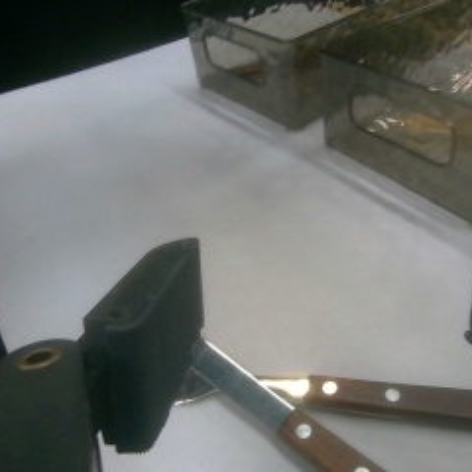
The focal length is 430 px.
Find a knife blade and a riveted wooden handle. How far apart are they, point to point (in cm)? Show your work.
Knife blade: at (325, 451), depth ≈ 16.6 cm
Riveted wooden handle: at (398, 400), depth ≈ 17.9 cm
Offset in the image plane ≈ 3.5 cm
Depth offset = 17.9 - 16.6 = 1.3 cm
Total distance = sqrt(offset in the image plane^2 + depth offset^2) = sqrt(3.5^2 + 1.3^2) = 3.7 cm
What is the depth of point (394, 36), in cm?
34.2
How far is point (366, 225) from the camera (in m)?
0.276
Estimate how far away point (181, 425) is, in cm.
18.8
